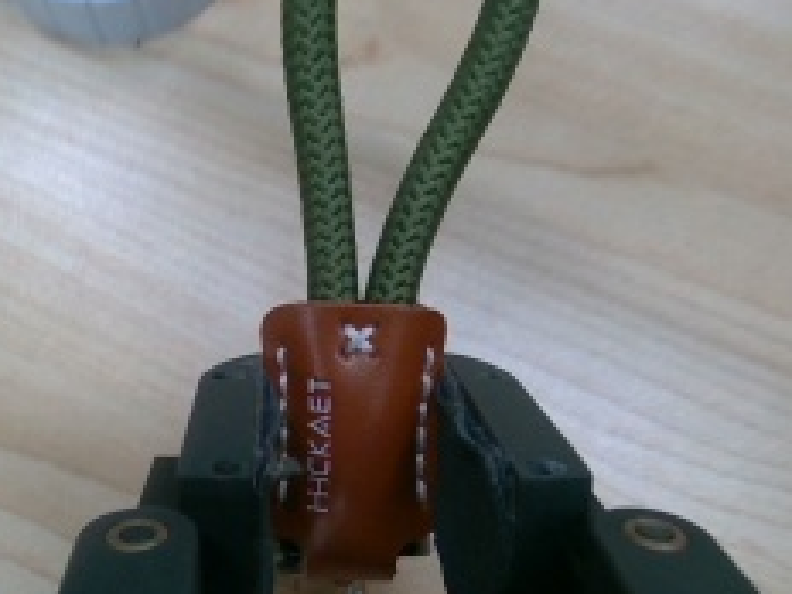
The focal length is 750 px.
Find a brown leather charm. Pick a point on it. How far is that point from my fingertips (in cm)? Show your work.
Where the fingertips would meet: pixel (350, 421), depth ≈ 11.2 cm
Brown leather charm: pixel (349, 353), depth ≈ 8.8 cm
Forward = object depth − fingertip depth = 8.8 − 11.2 = -2.4 cm
Right of the fingertips ≈ -0.2 cm
Down from the fingertips ≈ -0.9 cm
Distance = √(forward² + right² + down²) = √((-2.4)² + (-0.2)² + (-0.9)²) = 2.6 cm
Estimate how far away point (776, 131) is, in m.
0.159
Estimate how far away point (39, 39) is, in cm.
16.5
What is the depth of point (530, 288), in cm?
15.6
